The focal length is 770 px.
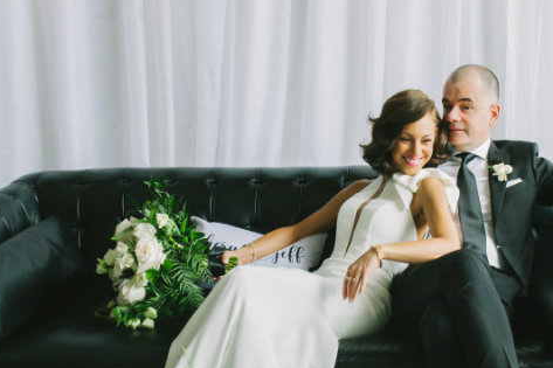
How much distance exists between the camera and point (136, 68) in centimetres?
362

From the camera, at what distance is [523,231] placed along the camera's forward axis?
8.32ft

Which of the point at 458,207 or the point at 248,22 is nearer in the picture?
the point at 458,207

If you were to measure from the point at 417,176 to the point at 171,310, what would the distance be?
889 mm

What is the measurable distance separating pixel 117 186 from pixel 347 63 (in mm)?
1282

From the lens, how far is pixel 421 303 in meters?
2.13

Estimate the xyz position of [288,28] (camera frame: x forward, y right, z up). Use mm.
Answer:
(3533, 55, 700)

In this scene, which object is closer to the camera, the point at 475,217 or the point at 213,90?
the point at 475,217

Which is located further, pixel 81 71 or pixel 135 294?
pixel 81 71

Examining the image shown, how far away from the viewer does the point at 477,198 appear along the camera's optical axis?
2567mm

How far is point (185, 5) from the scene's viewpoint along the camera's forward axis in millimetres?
3596

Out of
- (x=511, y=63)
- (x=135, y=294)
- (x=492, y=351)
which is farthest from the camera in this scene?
(x=511, y=63)

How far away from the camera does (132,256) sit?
237cm

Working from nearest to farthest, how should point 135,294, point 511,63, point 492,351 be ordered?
point 492,351, point 135,294, point 511,63

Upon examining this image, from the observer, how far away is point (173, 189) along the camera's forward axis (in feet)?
9.21

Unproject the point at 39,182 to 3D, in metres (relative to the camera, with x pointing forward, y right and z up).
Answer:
(2.91, -0.87, 0.00)

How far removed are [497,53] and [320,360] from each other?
76.9 inches

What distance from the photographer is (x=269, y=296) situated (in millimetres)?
2172

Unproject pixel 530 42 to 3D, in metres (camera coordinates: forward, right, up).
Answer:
(3.42, 1.13, 0.63)

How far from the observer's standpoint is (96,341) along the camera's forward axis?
2230mm

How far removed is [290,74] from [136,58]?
2.33 feet

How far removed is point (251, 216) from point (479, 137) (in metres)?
0.84

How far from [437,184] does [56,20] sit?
2.12 metres
